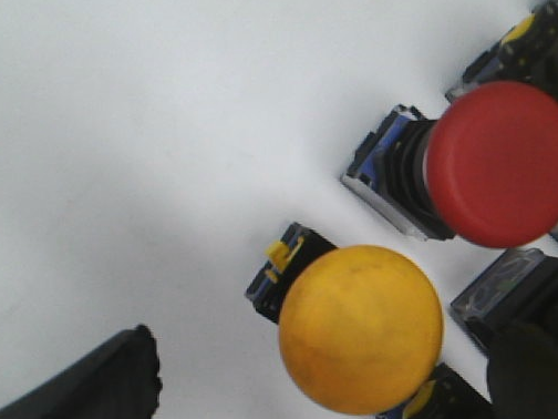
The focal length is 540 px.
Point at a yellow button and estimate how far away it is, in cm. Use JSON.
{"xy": [360, 328], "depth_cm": 11.9}
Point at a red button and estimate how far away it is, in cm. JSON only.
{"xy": [502, 161], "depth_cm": 12.4}
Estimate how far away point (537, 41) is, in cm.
16.1
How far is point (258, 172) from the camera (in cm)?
18.6
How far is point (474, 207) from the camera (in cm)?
12.3
